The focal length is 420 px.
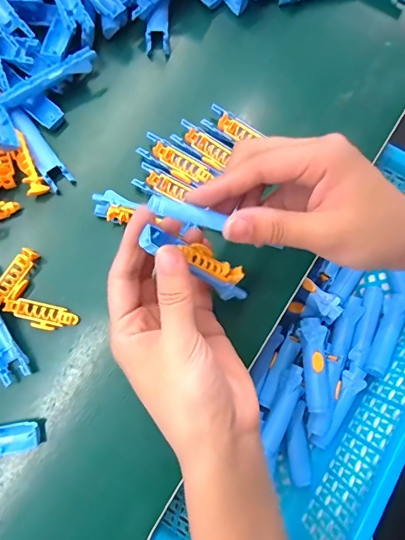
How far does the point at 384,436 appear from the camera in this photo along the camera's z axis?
32.6cm

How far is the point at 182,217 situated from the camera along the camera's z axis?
0.215 metres

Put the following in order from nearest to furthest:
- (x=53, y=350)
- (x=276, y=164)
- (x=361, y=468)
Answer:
(x=276, y=164) → (x=53, y=350) → (x=361, y=468)

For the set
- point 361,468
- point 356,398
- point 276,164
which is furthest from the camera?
point 356,398

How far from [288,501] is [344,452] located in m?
0.073

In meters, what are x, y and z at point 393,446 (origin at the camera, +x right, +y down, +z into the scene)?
(0.144, 0.133, 0.314)

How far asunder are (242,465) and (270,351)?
0.172 metres

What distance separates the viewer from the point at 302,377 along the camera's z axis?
36.0 centimetres

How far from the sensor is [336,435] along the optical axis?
373mm

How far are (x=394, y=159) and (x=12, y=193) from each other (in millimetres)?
308

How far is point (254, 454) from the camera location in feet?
0.742

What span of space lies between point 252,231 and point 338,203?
0.046m

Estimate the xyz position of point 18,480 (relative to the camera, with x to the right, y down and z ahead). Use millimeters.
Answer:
(-126, 144, 285)

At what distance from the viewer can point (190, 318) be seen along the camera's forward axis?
215 millimetres

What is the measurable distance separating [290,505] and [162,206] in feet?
1.042

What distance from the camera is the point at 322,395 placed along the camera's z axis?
1.150 ft

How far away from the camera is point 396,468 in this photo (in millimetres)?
305

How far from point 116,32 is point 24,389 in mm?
284

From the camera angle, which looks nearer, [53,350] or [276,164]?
[276,164]

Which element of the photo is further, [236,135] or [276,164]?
[236,135]

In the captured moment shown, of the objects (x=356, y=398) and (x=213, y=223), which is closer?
(x=213, y=223)

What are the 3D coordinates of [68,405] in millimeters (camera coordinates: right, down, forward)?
(-93, 94, 290)

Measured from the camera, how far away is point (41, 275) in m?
0.311
